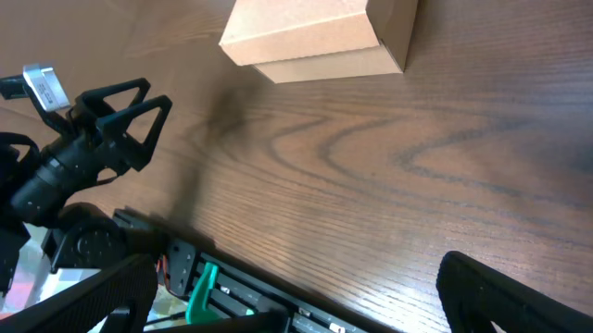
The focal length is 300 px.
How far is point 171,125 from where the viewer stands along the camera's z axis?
0.602 m

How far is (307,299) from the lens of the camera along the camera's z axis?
0.322m

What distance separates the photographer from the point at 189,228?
478mm

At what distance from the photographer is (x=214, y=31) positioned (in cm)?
60.5

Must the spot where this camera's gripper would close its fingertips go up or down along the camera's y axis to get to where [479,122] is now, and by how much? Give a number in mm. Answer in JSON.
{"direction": "up", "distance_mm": 74}

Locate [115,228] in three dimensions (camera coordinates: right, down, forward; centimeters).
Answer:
(-23.0, 8.2, 38.4)

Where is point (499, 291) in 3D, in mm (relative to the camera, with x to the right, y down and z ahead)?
(47, 29, 68)

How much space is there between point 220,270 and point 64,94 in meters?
0.263

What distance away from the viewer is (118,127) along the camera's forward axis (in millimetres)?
309

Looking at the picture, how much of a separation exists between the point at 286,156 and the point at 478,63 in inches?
9.20

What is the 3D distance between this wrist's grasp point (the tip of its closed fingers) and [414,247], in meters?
0.215

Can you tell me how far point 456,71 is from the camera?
0.296m

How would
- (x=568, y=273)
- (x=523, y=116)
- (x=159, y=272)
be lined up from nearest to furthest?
(x=568, y=273) → (x=523, y=116) → (x=159, y=272)

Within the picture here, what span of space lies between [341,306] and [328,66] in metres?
0.267

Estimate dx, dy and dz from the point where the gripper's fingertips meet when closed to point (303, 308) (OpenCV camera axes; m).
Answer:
(0.010, 0.110, 0.208)

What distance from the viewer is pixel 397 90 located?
328mm

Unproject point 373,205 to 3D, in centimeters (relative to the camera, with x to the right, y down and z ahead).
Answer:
(8.2, 4.2, 30.8)

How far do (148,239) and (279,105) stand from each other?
0.271m

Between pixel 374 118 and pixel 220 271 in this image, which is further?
pixel 220 271

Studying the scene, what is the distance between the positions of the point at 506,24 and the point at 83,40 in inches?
38.92

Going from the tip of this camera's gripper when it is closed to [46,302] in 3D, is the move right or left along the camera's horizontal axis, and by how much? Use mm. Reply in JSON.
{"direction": "left", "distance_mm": 51}

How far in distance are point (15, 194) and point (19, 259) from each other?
6.9 cm

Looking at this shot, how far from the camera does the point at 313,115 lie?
389 mm

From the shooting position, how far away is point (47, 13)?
775 mm

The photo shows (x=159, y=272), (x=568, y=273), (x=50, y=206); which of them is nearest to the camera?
(x=568, y=273)

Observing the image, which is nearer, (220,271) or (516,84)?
(516,84)

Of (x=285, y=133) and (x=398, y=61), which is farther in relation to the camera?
(x=285, y=133)
